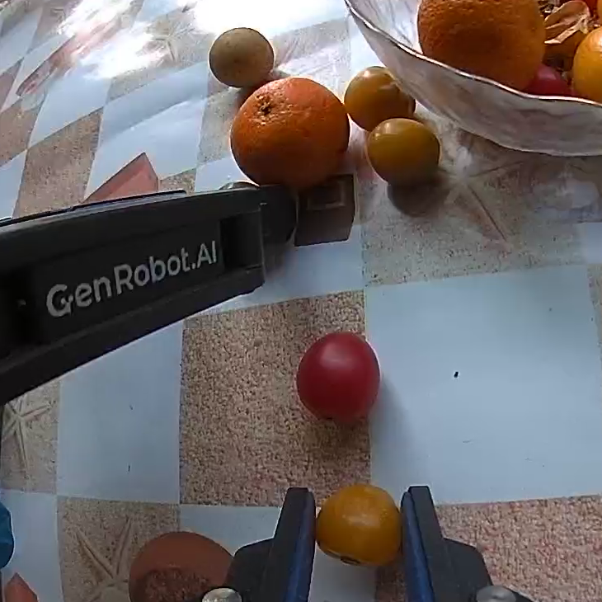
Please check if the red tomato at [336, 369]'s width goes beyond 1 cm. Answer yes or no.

Yes

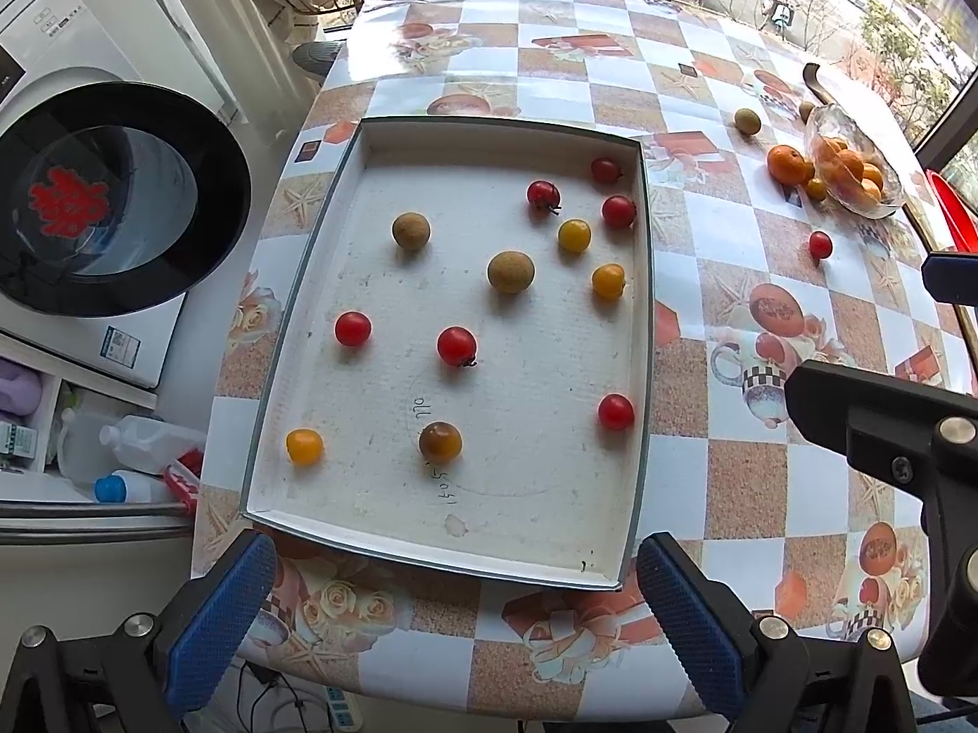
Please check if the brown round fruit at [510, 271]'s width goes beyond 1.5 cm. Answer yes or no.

Yes

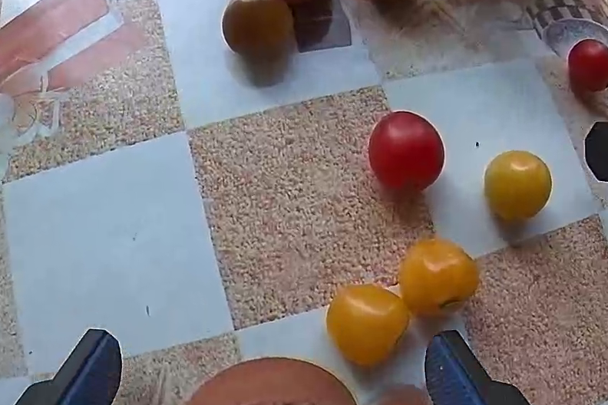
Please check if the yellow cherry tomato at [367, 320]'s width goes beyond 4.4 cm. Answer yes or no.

No

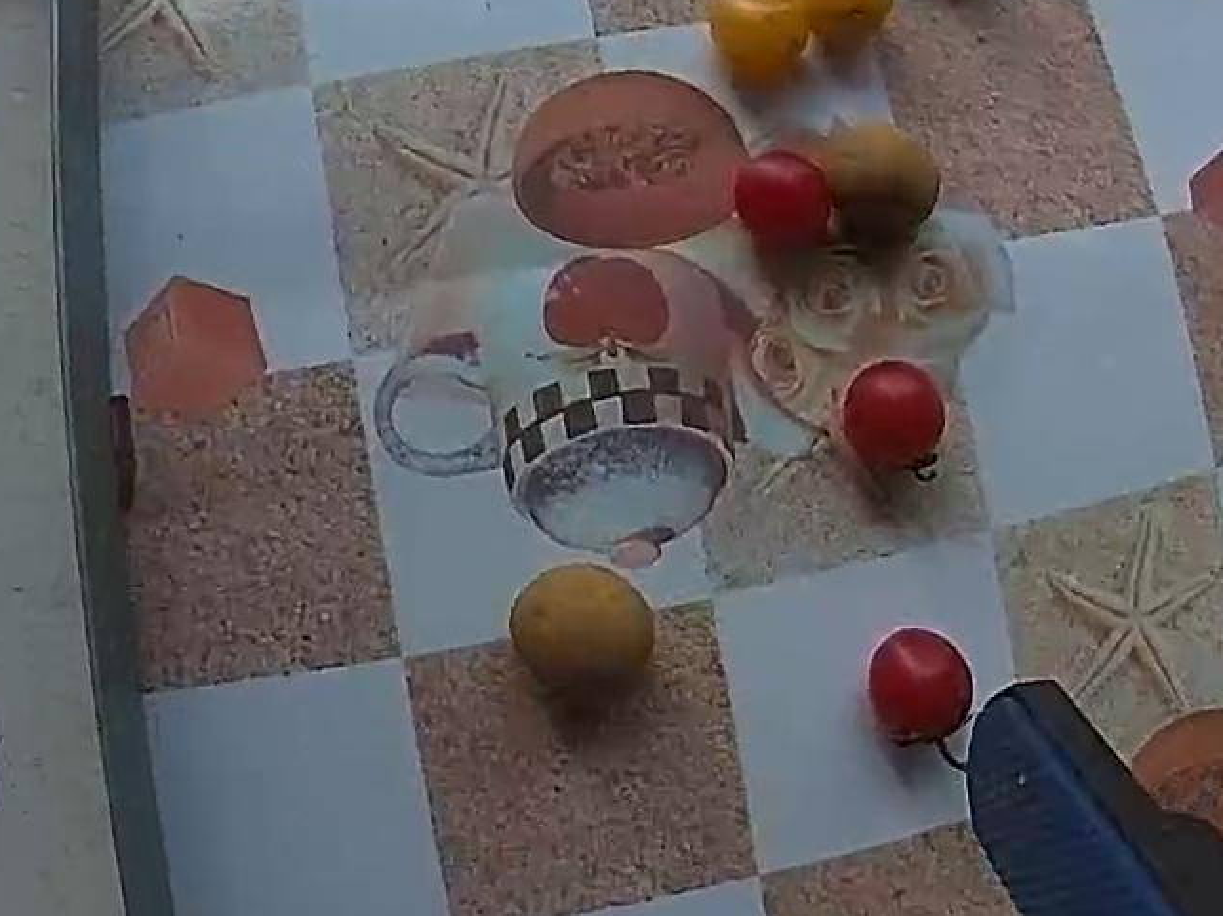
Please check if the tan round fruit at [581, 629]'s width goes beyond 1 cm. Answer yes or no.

Yes

